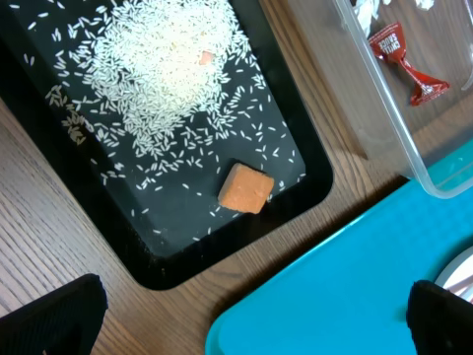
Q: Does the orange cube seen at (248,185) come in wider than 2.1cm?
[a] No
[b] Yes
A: b
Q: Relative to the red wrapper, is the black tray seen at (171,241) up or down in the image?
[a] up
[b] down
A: b
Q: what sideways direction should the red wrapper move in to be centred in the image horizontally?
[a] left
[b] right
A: a
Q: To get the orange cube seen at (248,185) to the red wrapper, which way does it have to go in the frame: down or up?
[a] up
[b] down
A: a
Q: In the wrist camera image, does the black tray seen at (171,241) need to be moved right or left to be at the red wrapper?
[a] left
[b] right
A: b
